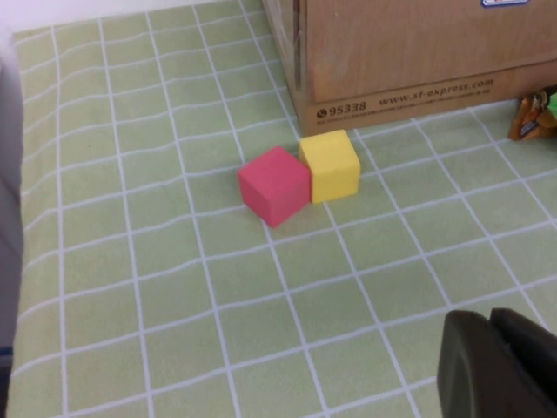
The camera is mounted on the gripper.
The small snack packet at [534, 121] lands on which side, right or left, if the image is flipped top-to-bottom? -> right
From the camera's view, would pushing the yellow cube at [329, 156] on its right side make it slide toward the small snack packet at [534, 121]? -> no
